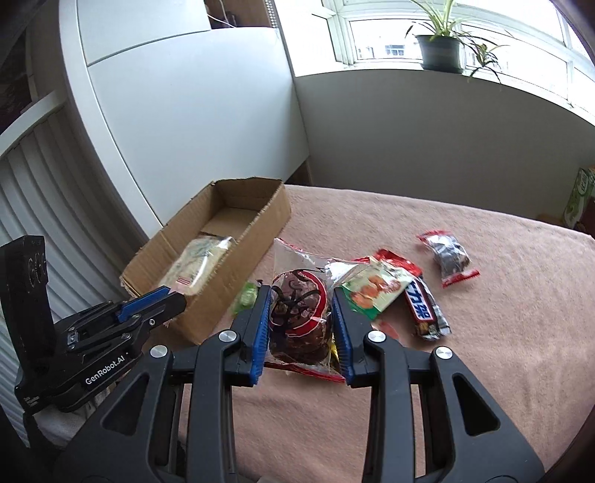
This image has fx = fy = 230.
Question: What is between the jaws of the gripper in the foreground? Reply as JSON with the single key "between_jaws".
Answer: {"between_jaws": "clear plastic snack packet with dark brown contents"}

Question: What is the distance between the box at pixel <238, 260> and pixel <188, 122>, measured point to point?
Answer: roughly 32.1 centimetres

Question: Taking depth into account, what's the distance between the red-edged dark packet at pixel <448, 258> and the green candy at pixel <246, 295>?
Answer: roughly 23.9 centimetres

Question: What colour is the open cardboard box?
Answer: The open cardboard box is brown.

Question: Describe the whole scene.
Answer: A black robot gripper reaches over a surface covered with a soft cloth, where several packaged snacks are lying. An open carton with a packet inside sits to the left, and another robot arm is visible beside it. In the background, a potted plant stands on the sill of a bright, curved window.

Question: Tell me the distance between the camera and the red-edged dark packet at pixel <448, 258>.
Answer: roughly 21.5 centimetres

